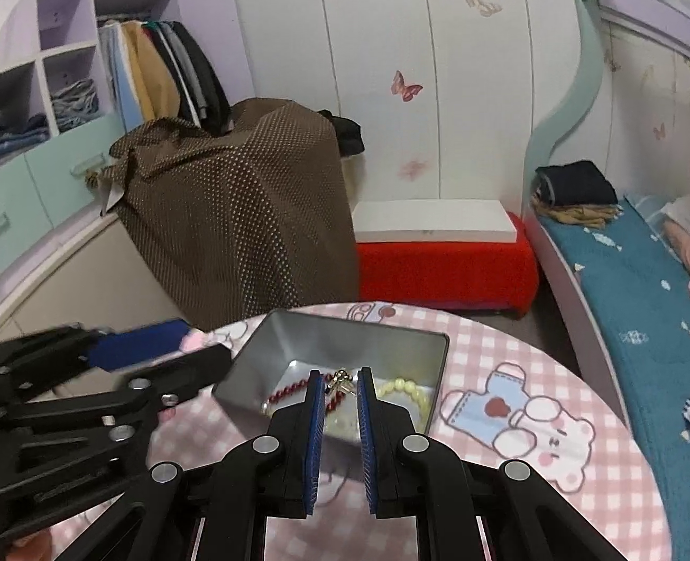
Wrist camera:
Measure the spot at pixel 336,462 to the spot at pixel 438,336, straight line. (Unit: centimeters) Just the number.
10.9
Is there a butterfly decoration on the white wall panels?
Yes, a red one.
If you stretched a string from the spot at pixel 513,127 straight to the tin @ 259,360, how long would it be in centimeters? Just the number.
135.0
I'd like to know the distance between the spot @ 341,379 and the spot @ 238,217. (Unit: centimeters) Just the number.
62.7
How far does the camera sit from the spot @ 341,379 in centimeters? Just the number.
13.3
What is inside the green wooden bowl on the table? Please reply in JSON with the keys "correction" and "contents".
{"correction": "The container is not a green wooden bowl; it is a grey, rectangular, metal-looking box.", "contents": "strings of dark red and pale yellow beads"}
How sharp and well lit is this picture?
The room is evenly but softly lit, and the image looks a little soft and grainy.
